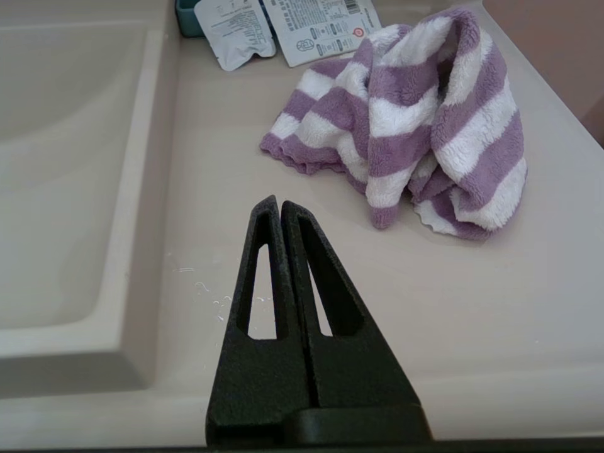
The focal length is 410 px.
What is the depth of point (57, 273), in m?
0.32
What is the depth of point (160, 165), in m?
0.32
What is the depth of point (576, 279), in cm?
27.0
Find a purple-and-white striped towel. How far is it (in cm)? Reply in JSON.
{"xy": [409, 126], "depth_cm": 26.5}
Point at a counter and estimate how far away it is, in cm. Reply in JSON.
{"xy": [479, 302], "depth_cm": 26.5}
